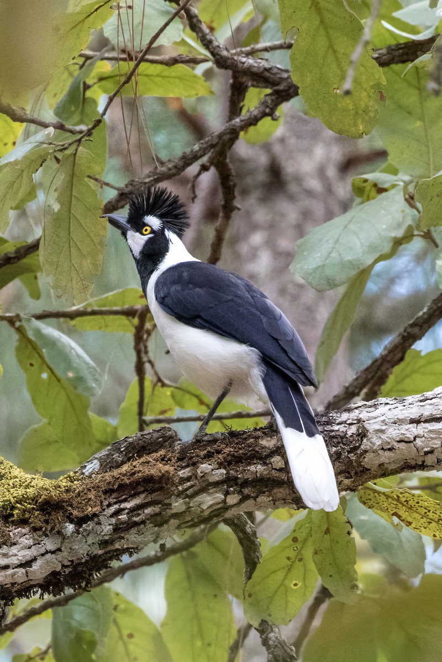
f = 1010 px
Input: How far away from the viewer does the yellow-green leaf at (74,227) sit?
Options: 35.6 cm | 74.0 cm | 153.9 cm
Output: 74.0 cm
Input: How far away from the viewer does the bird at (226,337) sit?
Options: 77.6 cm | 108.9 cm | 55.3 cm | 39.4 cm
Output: 77.6 cm
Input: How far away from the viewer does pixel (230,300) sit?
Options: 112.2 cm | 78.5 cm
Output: 78.5 cm
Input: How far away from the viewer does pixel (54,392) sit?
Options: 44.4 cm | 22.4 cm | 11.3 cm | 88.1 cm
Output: 88.1 cm
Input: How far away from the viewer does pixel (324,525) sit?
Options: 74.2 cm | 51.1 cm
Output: 74.2 cm
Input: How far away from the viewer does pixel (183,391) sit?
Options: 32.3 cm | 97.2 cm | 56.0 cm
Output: 97.2 cm
